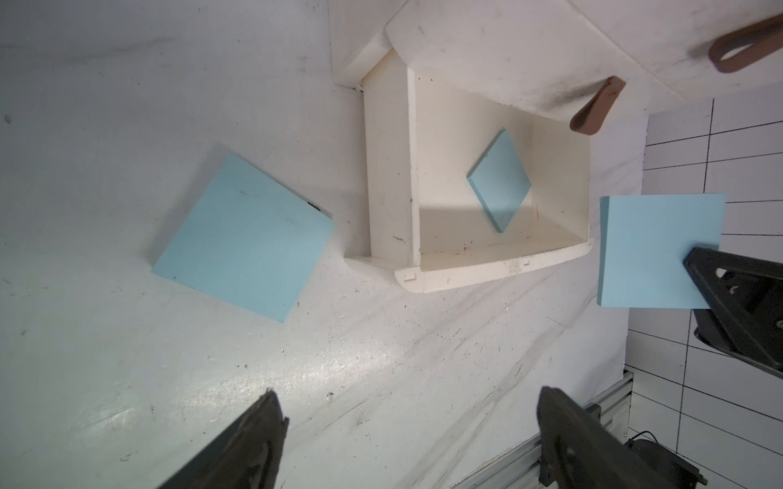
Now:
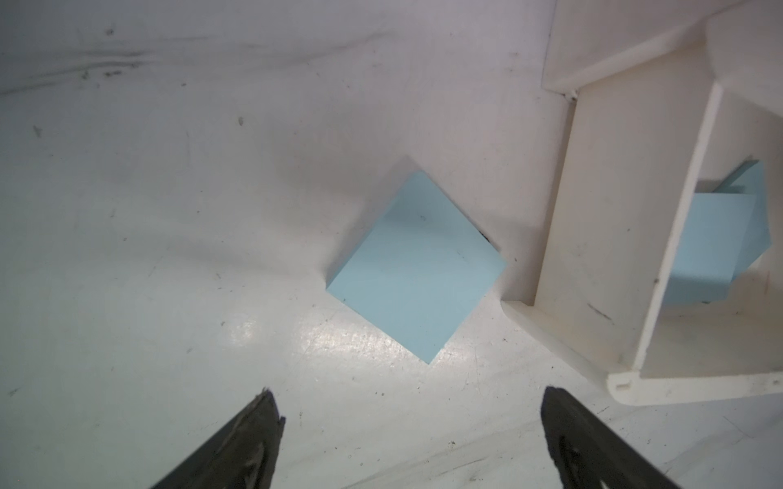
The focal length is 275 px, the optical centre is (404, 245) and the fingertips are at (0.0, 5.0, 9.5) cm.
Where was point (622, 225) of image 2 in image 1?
[395, 172]
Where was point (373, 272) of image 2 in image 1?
[200, 248]
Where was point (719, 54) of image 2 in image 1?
[399, 49]
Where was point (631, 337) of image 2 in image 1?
[409, 244]
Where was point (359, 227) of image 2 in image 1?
[180, 210]
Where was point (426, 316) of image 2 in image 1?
[268, 280]
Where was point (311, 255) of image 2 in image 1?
[129, 244]
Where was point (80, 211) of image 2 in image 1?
out of view
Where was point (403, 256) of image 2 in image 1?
[231, 231]
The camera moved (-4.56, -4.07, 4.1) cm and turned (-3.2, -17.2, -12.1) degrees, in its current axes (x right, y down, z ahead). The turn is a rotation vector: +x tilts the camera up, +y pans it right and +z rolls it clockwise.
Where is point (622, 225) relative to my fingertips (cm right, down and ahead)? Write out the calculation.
Same point in image 1: (395, 172)
Lens distortion: small
With the camera's turn undone = (395, 172) rotated by (3.2, 17.2, 12.1) degrees = (498, 160)
Disparity in x = 498 - 622 = -124 px
Pixels from centre = 498 - 404 = 94 px
Depth = (focal length * move right - pixels from centre * move ahead) / disparity = (275 * (-4.56) - 94 * 4.1) / (-124) = (-1254 - 385.4) / (-124) = -1639.4 / (-124) = 13.2 cm
Right of the camera = (x - centre x) * depth / focal length = (622 - 404) * 13.2 / 275 = 10.5 cm
Down from the camera = (y - centre y) * depth / focal length = (225 - 245) * 13.2 / 275 = -1.0 cm
Offset = (right, down, depth) - fingertips = (10.5, -1.0, 13.2) - (0.0, 5.0, 9.5) = (10.5, -6.0, 3.7) cm
Is that point where the fingertips would close? no
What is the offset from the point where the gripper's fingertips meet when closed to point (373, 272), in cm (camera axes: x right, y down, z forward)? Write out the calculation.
Same point in image 1: (200, 248)
Lens distortion: small
With the camera's turn undone = (200, 248) rotated by (3.2, 17.2, 12.1) degrees = (311, 205)
Disparity in y = 205 - 272 = -67 px
Pixels from centre = 205 - 245 = -40 px
Depth = (focal length * move down - pixels from centre * move ahead) / disparity = (275 * (-4.07) - (-40) * 4.1) / (-67) = (-1119.25 - (-164)) / (-67) = -955.25 / (-67) = 14.3 cm
Right of the camera = (x - centre x) * depth / focal length = (373 - 404) * 14.3 / 275 = -1.6 cm
Down from the camera = (y - centre y) * depth / focal length = (272 - 245) * 14.3 / 275 = 1.4 cm
Offset = (right, down, depth) - fingertips = (-1.6, 1.4, 14.3) - (0.0, 5.0, 9.5) = (-1.6, -3.6, 4.8) cm
Is that point where the fingertips would close? no
